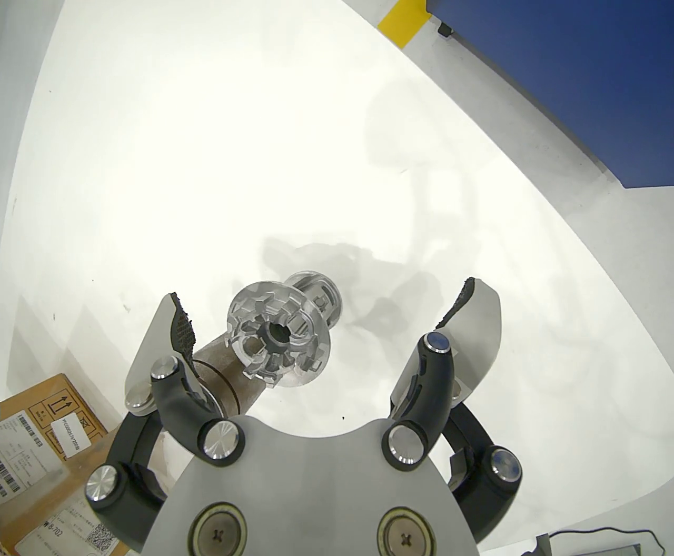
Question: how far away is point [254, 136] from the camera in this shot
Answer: Approx. 0.162 m

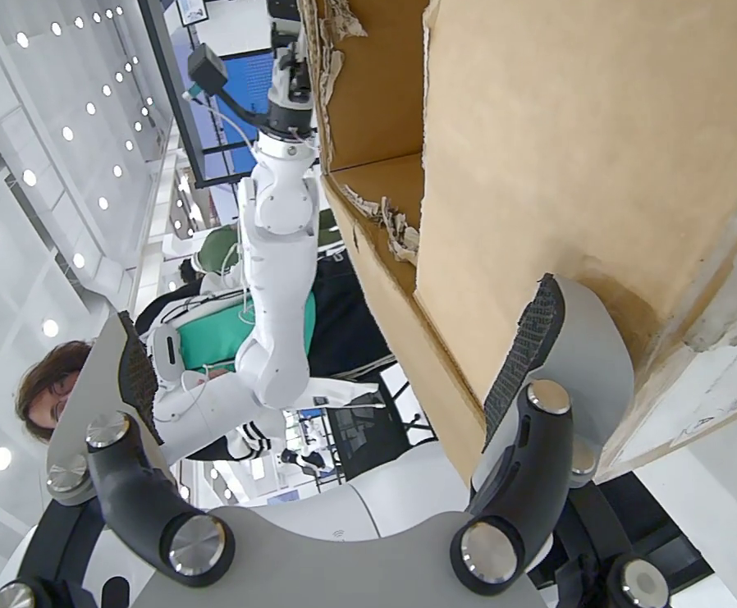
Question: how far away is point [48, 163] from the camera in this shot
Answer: Approx. 4.479 m

